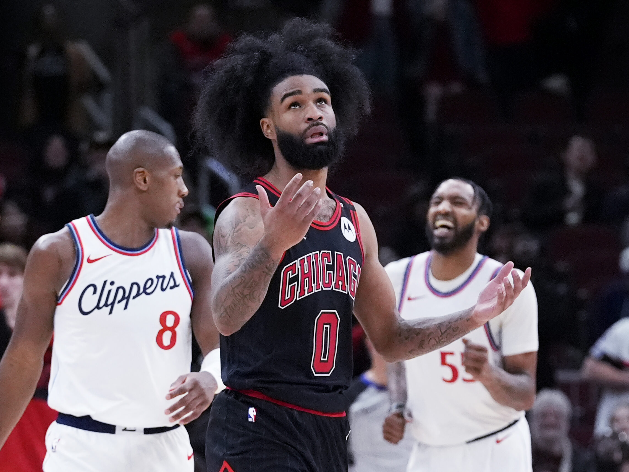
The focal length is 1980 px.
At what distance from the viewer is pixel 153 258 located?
8894mm

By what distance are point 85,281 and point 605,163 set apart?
643 inches

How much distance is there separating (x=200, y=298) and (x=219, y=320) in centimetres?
207

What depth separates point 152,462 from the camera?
336 inches

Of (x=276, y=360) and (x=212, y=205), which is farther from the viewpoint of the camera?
(x=212, y=205)

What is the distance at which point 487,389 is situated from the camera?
32.6ft

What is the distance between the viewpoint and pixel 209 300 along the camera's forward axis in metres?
8.83

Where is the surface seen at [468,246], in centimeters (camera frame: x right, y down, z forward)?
(85, 6, 1097)

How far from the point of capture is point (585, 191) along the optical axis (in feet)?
69.5

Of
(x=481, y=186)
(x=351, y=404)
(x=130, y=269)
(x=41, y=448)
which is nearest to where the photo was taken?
(x=130, y=269)

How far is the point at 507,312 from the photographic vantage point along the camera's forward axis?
1038 cm

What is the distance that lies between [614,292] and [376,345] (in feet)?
30.2

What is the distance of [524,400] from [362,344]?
5.48 meters

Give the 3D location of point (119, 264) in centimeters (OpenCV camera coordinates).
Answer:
(-86, 13, 874)

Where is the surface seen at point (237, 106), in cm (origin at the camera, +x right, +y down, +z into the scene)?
(-33, -55, 842)

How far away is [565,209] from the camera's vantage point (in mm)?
21079

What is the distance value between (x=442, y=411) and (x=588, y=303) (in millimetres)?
9860

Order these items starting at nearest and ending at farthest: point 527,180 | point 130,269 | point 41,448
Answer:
point 130,269
point 41,448
point 527,180

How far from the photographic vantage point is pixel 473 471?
10341 millimetres

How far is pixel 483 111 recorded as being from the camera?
1043 inches

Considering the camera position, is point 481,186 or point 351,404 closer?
point 351,404

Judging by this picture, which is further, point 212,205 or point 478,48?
point 478,48

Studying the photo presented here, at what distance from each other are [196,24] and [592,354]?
8770 millimetres
